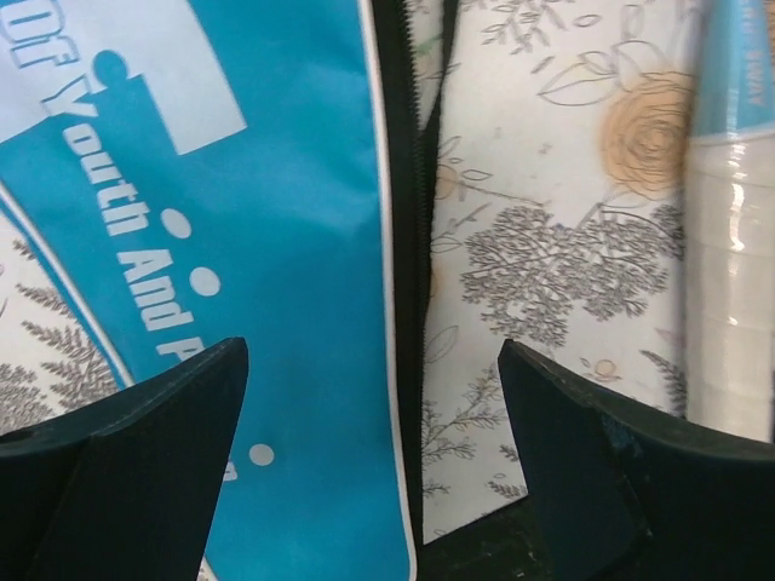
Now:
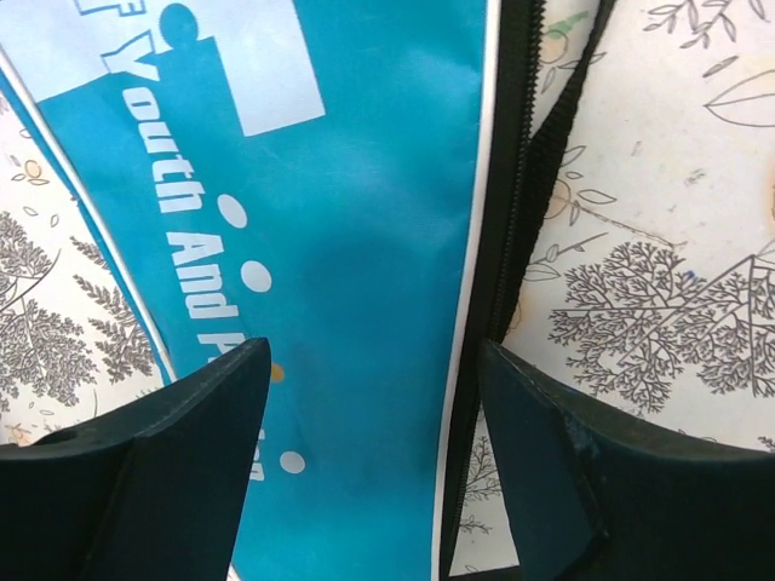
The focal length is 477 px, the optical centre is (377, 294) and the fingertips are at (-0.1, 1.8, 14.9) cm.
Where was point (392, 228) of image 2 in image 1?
[317, 216]
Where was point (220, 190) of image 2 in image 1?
[163, 206]
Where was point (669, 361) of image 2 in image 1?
[560, 301]
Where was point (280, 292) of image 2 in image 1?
[228, 292]
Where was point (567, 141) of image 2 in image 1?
[444, 133]
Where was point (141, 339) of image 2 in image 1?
[97, 373]
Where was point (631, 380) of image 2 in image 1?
[535, 323]
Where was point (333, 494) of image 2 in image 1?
[302, 479]
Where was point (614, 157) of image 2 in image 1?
[482, 142]
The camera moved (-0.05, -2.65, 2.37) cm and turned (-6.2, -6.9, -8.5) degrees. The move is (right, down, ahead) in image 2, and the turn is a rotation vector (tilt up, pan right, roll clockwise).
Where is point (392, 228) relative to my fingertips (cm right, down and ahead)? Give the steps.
Same point in image 1: (317, 216)
Lens distortion: small
Without the rotation = (317, 216) rotated by (6.2, 6.9, 8.5) degrees = (390, 159)
Parallax in y = 159 - 228 = -69 px
Pixels from centre = 159 - 294 = -135 px
Depth = (focal length × move down - pixels from centre × move ahead) / parallax = (477 × (-2.65) - (-135) × 2.37) / (-69) = (-1264.05 - (-319.95)) / (-69) = -944.1 / (-69) = 13.7 cm
Right of the camera = (x - centre x) × depth / focal length = (392 - 377) × 13.7 / 477 = 0.4 cm
Down from the camera = (y - centre y) × depth / focal length = (228 - 294) × 13.7 / 477 = -1.9 cm
Offset = (right, down, depth) - fingertips = (0.4, -1.9, 13.7) - (-0.1, 1.8, 14.9) = (0.5, -3.7, -1.2) cm
Between the fingers? no
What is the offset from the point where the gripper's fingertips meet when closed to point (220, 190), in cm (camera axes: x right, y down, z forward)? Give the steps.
Same point in image 1: (163, 206)
Lens distortion: small
Without the rotation = (163, 206) rotated by (6.2, 6.9, 8.5) degrees = (242, 130)
Parallax in y = 130 - 190 = -60 px
Pixels from centre = 130 - 294 = -164 px
Depth = (focal length × move down - pixels from centre × move ahead) / parallax = (477 × (-2.65) - (-164) × 2.37) / (-60) = (-1264.05 - (-388.68)) / (-60) = -875.37 / (-60) = 14.6 cm
Right of the camera = (x - centre x) × depth / focal length = (220 - 377) × 14.6 / 477 = -4.8 cm
Down from the camera = (y - centre y) × depth / focal length = (190 - 294) × 14.6 / 477 = -3.2 cm
Offset = (right, down, depth) - fingertips = (-4.8, -3.2, 14.6) - (-0.1, 1.8, 14.9) = (-4.7, -5.0, -0.3) cm
Between the fingers? no
